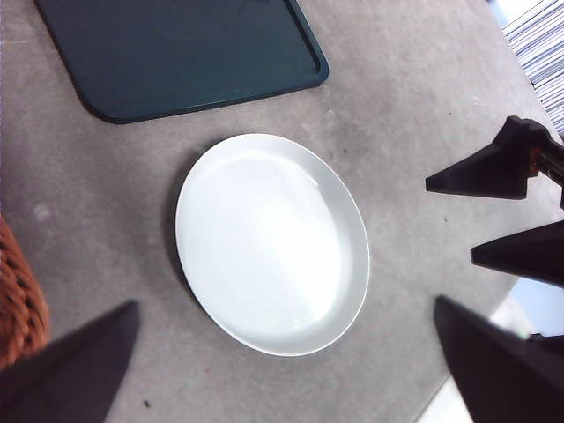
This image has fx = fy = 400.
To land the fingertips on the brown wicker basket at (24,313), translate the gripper twelve centimetres left, three centimetres down and four centimetres forward.
